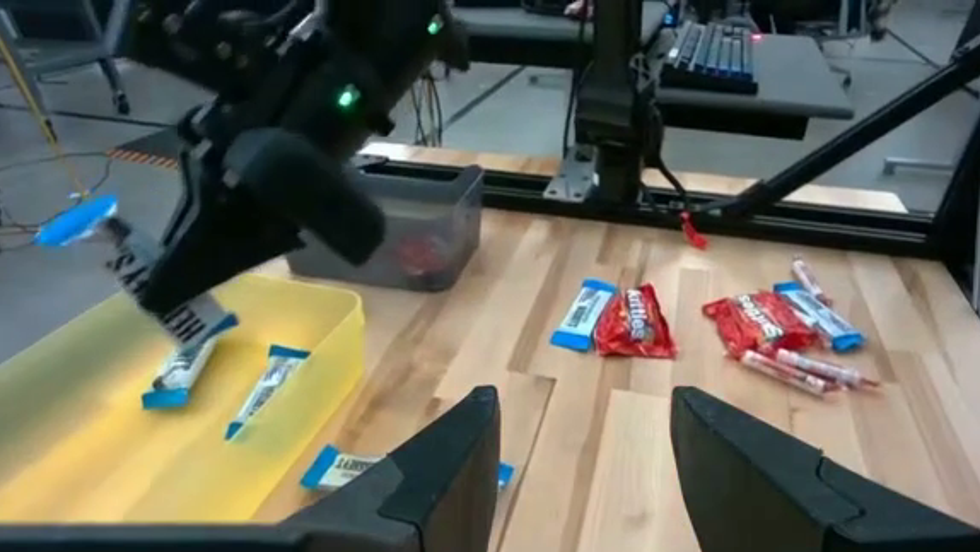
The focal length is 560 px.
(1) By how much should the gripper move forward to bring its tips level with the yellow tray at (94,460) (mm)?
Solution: The yellow tray at (94,460): 215 mm.
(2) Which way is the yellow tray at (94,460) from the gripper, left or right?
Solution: From what I can see, left.
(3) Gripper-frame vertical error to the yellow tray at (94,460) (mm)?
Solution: You'd move 164 mm down.
